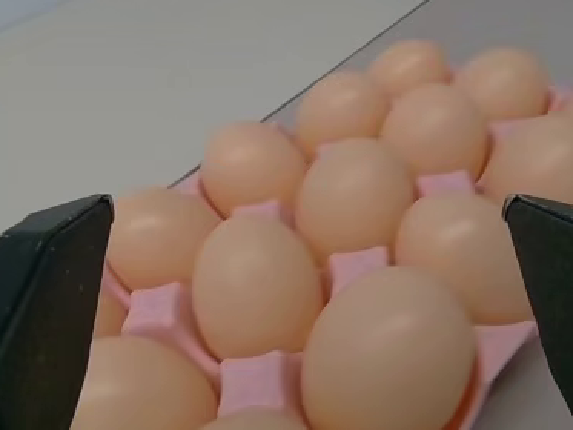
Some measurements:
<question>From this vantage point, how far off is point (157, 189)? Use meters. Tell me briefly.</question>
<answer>0.204 metres from the camera.</answer>
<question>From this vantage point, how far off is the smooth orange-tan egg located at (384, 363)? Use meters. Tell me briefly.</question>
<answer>0.143 metres from the camera.</answer>
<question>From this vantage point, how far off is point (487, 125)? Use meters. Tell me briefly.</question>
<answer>0.225 metres from the camera.</answer>
